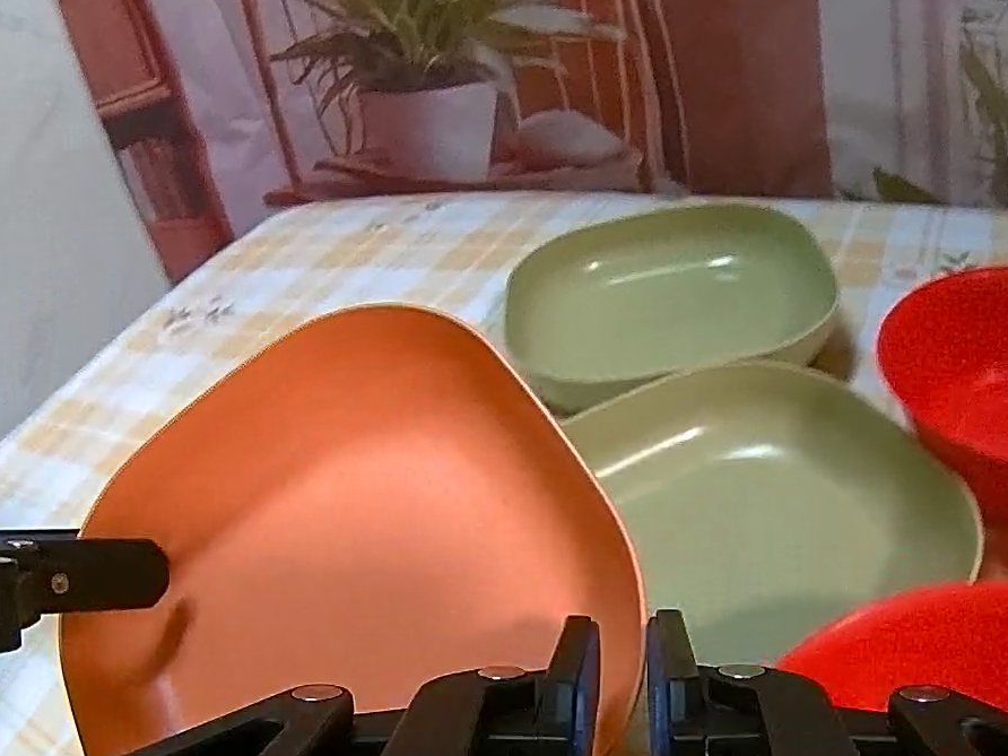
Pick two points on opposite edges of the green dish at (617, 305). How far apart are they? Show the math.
True span ≈ 15.5 cm
Edge pixels: (506, 332), (831, 266)
Apparent span = √((831 - 506)² + (332 - 266)²) = 332 px
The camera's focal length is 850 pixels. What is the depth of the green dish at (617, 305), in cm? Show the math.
Distance = focal length × true span / apparent span = 850 × 15.5 / 332 = 39.7 cm
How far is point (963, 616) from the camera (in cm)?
19.0
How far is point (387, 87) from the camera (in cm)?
68.2
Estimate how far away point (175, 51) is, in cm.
74.4
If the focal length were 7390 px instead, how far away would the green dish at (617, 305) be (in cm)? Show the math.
Distance = focal length × true span / apparent span = 7390 × 15.5 / 332 = 345.0 cm
